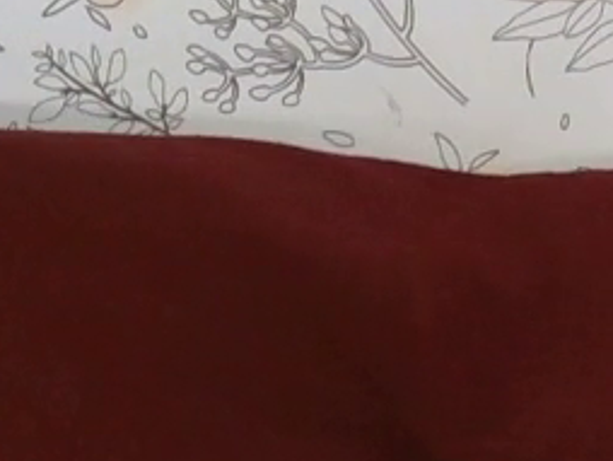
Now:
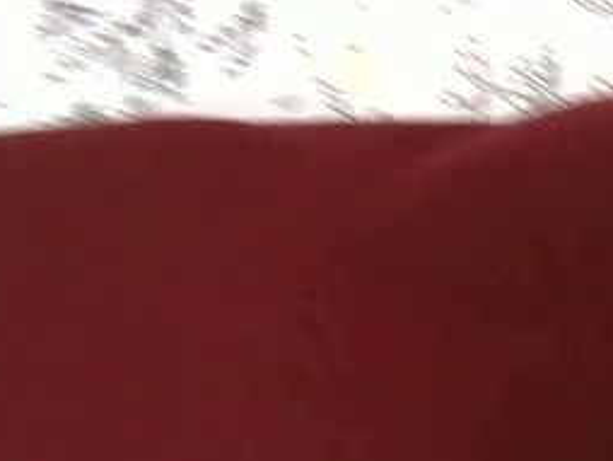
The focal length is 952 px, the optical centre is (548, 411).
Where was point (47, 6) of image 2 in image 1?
out of view
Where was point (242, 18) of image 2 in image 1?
out of view
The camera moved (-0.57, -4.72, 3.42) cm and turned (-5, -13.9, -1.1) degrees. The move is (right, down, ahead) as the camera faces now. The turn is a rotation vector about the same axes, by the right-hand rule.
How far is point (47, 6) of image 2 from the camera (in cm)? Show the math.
Match in image 1: out of view, so can't triangulate
Estimated depth ≈ 18.5 cm
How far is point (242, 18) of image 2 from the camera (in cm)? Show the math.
Match in image 1: out of view, so can't triangulate
Estimated depth ≈ 17.8 cm
